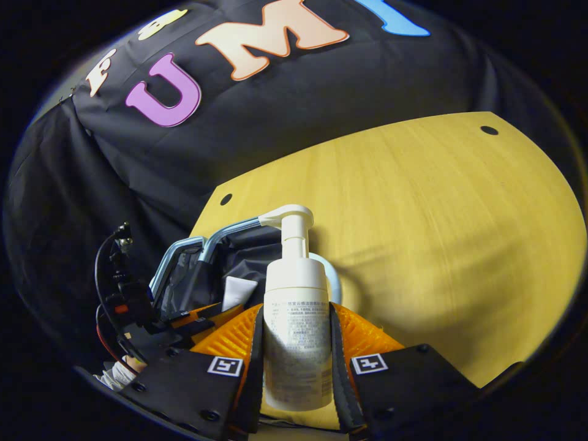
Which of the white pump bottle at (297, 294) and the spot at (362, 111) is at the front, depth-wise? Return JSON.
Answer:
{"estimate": "white pump bottle at (297, 294)"}
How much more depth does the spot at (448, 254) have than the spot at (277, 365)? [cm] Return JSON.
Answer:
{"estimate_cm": 10.3}
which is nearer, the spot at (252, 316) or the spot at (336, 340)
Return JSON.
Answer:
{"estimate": "spot at (336, 340)"}
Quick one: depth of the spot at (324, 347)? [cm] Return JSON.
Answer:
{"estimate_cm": 9.8}
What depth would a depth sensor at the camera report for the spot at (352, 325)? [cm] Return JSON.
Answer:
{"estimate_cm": 10.4}
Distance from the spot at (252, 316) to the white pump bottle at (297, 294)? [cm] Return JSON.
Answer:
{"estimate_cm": 3.8}
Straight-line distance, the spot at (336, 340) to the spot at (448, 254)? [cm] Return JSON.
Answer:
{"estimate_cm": 20.9}
